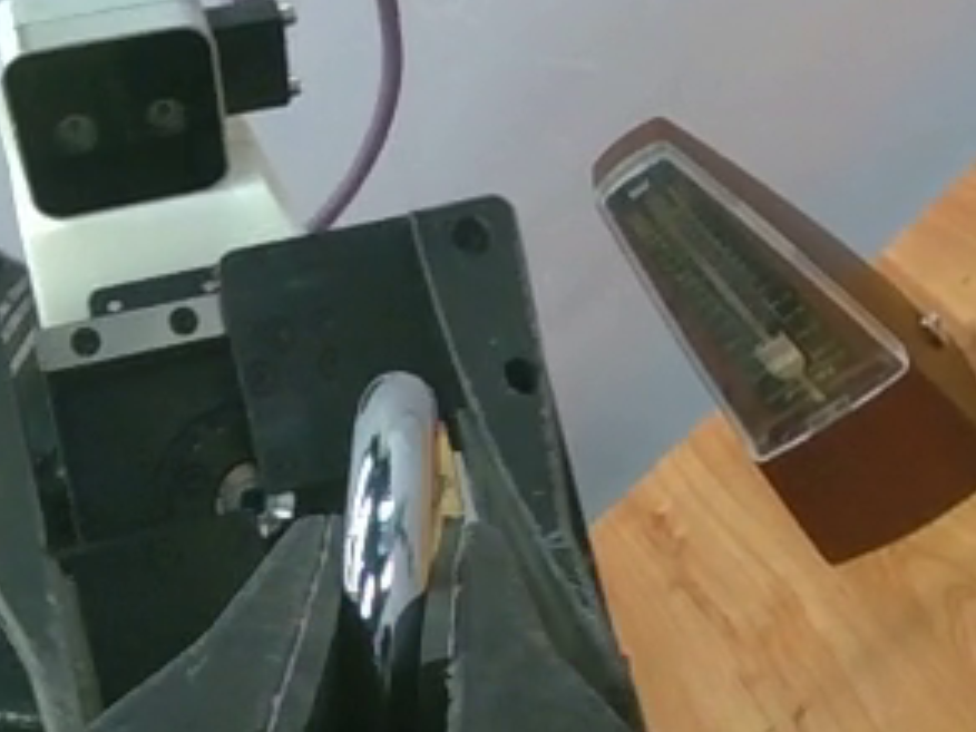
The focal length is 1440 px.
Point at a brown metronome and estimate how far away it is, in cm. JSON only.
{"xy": [837, 372], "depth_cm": 59.4}
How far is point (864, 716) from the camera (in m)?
0.573
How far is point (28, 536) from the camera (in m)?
0.244
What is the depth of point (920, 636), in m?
0.578
